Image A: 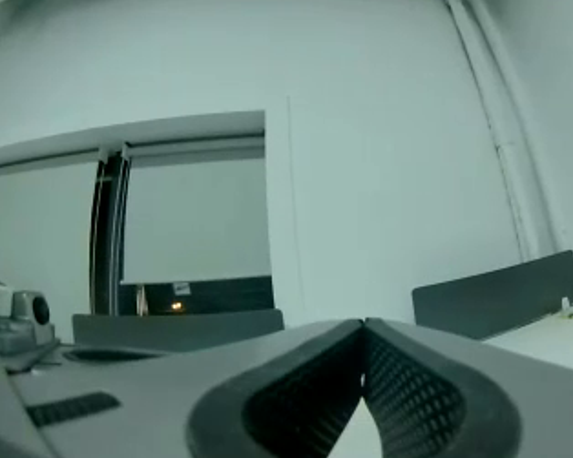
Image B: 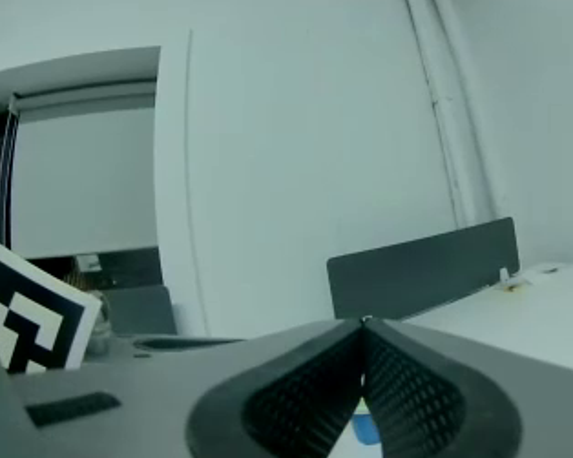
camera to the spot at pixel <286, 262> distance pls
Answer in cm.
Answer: 90.2 cm
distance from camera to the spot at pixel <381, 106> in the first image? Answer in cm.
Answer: 110.3 cm
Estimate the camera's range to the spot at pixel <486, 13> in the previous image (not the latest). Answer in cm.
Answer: 108.5 cm
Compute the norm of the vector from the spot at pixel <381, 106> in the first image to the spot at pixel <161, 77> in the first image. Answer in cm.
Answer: 104.5 cm
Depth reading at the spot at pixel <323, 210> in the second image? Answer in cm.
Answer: 92.5 cm
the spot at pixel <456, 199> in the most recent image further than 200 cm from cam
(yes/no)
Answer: No
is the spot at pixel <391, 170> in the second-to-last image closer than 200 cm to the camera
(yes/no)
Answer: Yes
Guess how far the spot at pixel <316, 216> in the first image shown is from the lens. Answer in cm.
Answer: 104.9 cm
